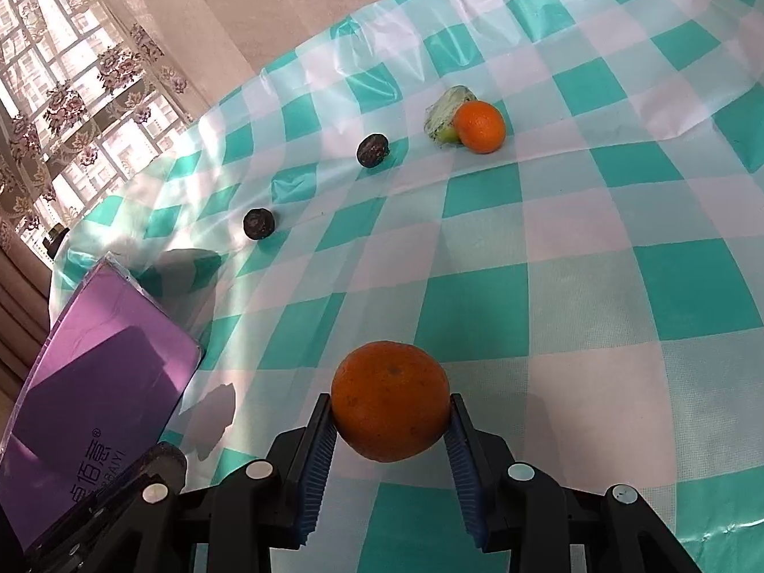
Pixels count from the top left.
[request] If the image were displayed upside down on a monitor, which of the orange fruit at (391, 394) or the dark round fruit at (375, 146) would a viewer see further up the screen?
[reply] The orange fruit
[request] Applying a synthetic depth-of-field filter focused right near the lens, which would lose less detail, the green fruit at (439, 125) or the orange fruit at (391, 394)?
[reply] The orange fruit
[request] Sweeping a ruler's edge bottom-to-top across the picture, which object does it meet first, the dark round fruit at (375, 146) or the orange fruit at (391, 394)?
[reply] The orange fruit
